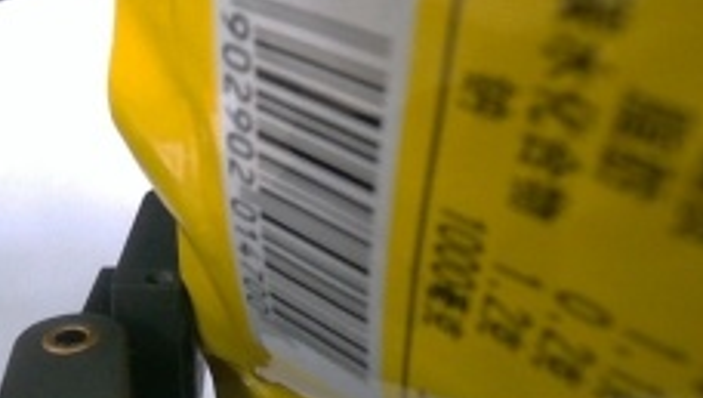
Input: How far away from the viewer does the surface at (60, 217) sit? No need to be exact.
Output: 251 millimetres
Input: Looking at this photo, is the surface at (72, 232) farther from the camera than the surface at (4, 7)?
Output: no
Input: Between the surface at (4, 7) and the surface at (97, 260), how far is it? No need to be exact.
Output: 215 millimetres
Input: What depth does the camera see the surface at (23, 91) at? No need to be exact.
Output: 311 millimetres
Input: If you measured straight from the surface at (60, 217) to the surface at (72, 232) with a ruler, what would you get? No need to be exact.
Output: 11 millimetres
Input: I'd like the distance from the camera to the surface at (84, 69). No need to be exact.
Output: 323 millimetres
